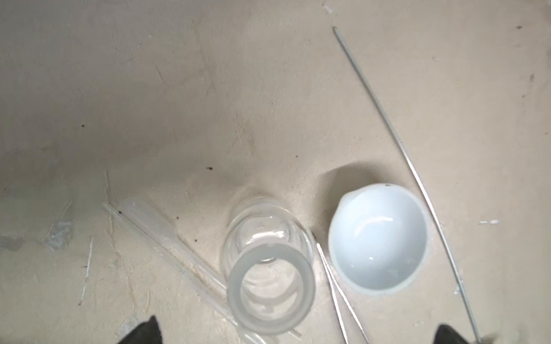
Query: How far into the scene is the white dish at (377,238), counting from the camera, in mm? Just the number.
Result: 185
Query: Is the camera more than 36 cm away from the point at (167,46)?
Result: No.
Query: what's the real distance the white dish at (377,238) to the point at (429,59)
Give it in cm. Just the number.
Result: 11.7
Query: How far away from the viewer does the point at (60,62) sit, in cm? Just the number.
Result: 17.6
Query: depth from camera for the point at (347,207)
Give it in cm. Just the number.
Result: 17.5
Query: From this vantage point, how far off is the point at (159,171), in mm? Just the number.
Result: 185
